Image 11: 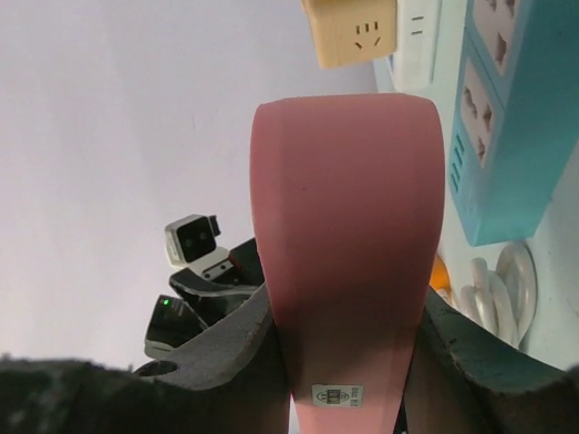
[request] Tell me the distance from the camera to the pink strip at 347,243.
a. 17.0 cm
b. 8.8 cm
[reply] b. 8.8 cm
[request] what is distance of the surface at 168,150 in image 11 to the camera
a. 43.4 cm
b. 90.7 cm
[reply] b. 90.7 cm
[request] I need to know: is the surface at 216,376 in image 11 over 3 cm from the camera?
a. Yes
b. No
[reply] a. Yes
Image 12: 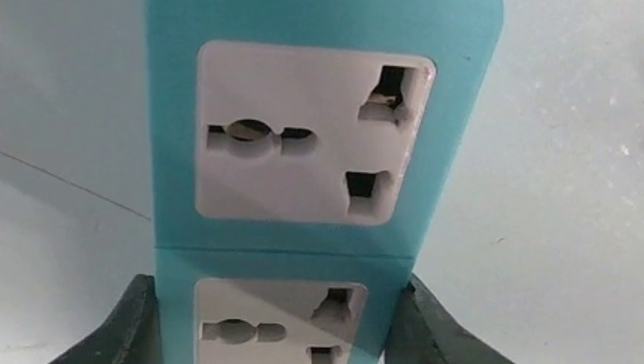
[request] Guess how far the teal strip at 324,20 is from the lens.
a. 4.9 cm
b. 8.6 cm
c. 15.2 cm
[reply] b. 8.6 cm
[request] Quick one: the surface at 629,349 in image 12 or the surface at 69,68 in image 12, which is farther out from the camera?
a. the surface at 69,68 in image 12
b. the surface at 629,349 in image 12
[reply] b. the surface at 629,349 in image 12
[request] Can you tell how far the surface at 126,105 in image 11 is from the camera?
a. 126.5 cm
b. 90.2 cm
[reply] b. 90.2 cm
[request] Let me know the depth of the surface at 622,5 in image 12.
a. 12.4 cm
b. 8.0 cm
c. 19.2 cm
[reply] a. 12.4 cm
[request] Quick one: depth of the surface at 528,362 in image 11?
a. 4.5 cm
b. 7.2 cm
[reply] b. 7.2 cm
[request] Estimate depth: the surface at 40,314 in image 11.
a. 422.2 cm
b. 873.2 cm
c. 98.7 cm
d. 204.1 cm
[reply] c. 98.7 cm
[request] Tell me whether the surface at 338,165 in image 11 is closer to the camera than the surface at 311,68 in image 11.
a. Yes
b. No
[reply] a. Yes
